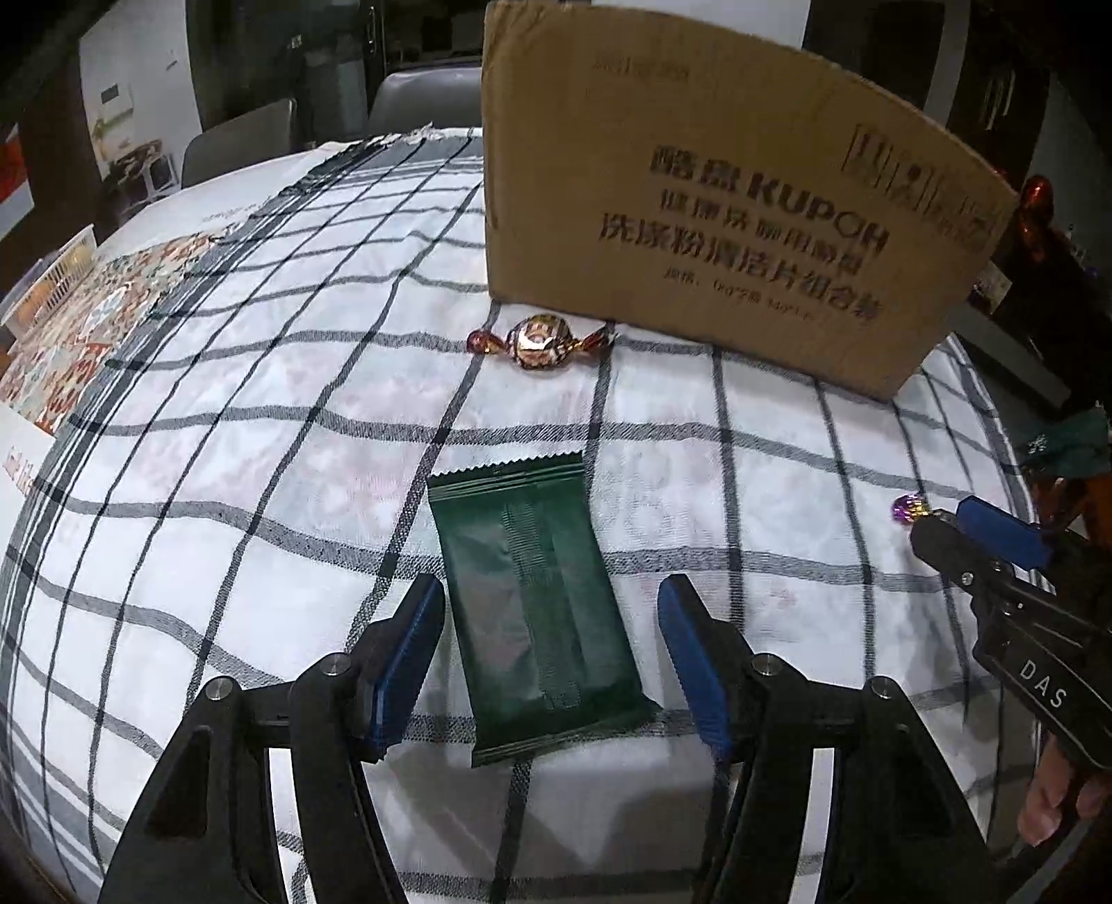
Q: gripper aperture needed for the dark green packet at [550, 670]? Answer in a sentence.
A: My estimate is 47 mm.
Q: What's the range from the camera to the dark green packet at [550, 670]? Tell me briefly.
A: Around 107 mm.
